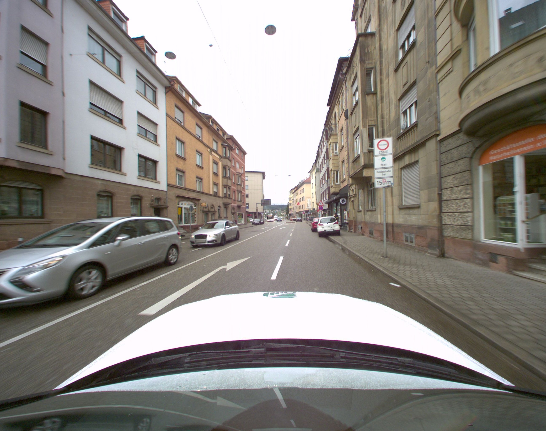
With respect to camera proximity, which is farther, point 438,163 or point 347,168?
point 347,168

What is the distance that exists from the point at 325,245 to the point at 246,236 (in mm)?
7995

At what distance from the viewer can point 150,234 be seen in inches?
235

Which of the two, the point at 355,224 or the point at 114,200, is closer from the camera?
the point at 114,200

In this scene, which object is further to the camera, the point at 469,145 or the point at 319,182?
the point at 319,182

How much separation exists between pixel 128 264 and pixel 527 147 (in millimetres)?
9435

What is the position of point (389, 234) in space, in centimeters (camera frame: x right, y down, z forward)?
(582, 105, 1054)

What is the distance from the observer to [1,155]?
8.05 meters

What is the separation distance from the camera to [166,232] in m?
6.70

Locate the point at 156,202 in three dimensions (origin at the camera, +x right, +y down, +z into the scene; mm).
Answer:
(-10698, -1018, 18114)

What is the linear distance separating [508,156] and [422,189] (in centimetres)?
310

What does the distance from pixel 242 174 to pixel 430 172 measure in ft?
133

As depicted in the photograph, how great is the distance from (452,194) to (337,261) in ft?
13.3

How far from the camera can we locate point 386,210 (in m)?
10.8

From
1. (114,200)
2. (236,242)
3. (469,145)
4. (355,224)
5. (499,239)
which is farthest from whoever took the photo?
(355,224)

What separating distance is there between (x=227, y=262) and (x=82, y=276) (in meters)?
3.67

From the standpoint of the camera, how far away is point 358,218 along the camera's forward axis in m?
16.1

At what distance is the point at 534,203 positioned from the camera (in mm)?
4758

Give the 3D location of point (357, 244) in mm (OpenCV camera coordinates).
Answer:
(4096, 1521, 10347)

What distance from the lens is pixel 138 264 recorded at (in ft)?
17.6

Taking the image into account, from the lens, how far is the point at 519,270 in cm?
460

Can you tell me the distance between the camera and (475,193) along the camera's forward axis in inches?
221

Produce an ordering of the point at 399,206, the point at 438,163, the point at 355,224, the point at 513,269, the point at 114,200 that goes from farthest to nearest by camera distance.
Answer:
the point at 355,224
the point at 114,200
the point at 399,206
the point at 438,163
the point at 513,269
